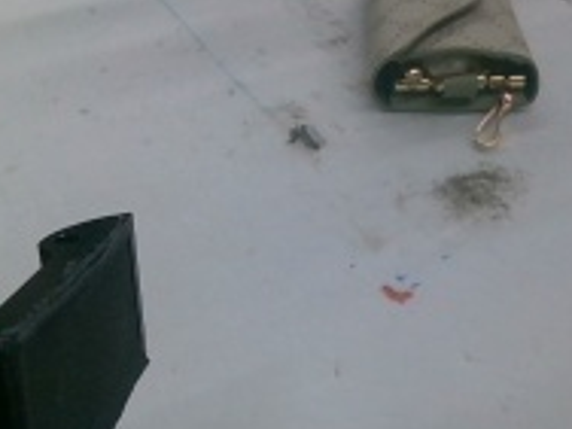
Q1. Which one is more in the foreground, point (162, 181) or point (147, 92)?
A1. point (162, 181)

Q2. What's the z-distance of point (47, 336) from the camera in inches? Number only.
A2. 2.9

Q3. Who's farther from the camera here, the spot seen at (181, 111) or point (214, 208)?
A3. spot seen at (181, 111)

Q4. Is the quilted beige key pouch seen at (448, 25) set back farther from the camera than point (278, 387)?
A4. yes

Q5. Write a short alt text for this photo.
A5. A pouch with metal fittings lies on a smudged white surface, with a dark gripper part at the lower left.

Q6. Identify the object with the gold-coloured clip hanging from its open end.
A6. It looks like a small key pouch or key case.

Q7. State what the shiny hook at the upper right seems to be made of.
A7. It seems to be made of gold-coloured metal.

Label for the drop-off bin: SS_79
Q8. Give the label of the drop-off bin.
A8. SS_79

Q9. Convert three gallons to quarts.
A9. Three gallons is 12 quarts.

